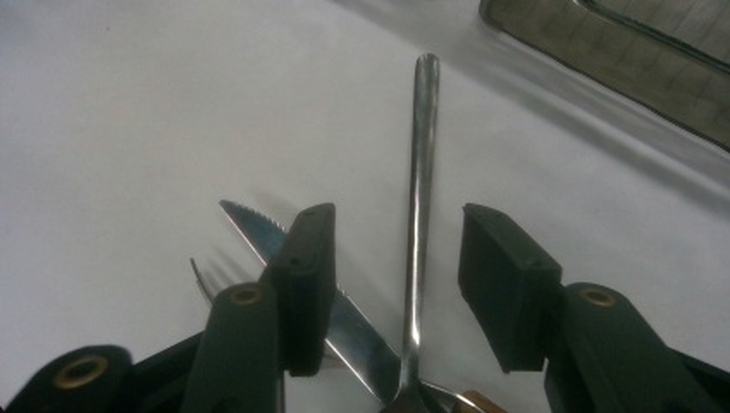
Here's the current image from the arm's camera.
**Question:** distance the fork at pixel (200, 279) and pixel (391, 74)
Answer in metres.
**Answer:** About 0.116 m.

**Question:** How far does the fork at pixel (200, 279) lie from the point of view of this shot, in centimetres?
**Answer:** Depth: 14.7 cm.

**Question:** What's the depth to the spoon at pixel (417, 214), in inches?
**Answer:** About 5.7 in from the camera.

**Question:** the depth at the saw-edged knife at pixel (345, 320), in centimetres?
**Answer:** 10.6 cm from the camera.

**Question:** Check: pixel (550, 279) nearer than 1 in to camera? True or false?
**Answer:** false

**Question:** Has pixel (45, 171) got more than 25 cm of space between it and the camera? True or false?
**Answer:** false

